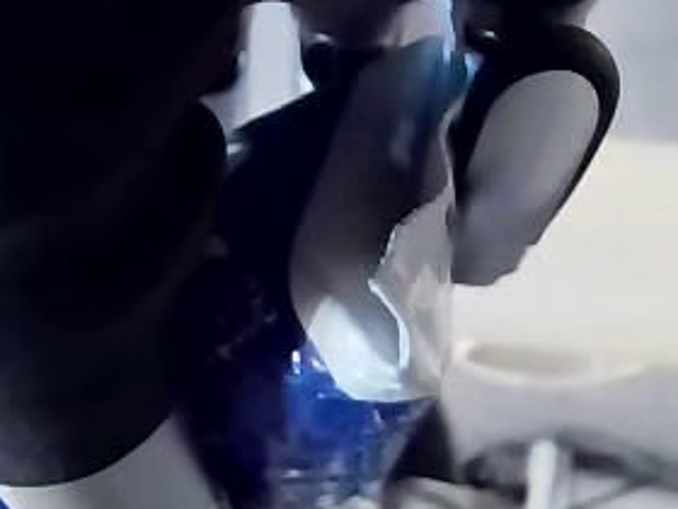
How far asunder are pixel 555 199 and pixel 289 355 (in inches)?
2.18

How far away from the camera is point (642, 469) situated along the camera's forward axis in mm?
973

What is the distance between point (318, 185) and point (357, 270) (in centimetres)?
1.2

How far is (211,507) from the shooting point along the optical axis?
92 millimetres

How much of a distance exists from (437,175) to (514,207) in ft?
0.092

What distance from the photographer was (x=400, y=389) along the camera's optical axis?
0.322 ft

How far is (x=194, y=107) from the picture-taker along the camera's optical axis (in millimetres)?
67

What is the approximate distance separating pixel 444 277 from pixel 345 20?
3.6cm

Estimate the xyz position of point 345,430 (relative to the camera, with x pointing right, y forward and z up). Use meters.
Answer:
(0.001, 0.100, -0.024)

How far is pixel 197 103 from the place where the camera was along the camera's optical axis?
0.068 metres

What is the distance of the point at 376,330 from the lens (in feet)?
0.313

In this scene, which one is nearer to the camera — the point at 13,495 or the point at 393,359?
the point at 13,495

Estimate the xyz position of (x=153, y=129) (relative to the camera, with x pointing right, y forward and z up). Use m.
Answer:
(-0.016, 0.062, 0.010)

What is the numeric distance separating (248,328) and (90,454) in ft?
0.083

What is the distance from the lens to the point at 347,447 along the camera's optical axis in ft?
0.332

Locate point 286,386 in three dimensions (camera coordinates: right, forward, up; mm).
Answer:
(-7, 94, -17)

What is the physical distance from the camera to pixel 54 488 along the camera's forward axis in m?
0.076

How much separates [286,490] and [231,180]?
0.043 meters

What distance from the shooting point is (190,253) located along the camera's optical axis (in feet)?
0.239
